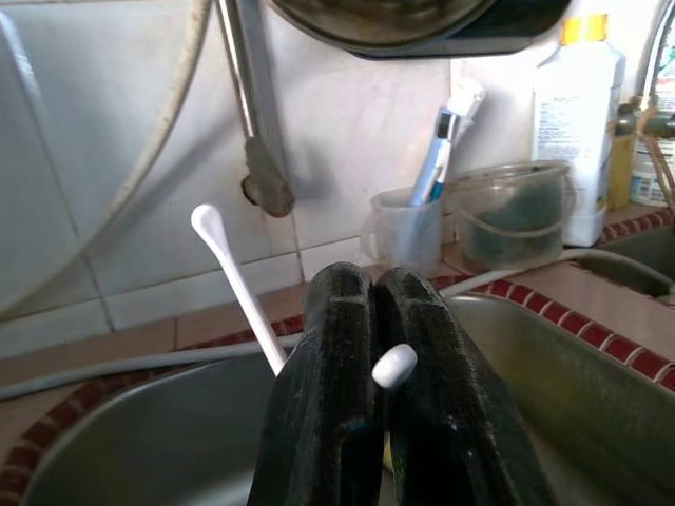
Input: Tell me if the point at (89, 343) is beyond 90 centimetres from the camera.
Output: No.
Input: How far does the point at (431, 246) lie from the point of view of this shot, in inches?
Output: 16.7
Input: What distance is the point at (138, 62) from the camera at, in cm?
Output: 34.3
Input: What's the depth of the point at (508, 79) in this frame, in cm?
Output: 47.3
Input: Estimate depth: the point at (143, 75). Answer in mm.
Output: 347
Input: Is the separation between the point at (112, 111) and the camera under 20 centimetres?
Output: No.
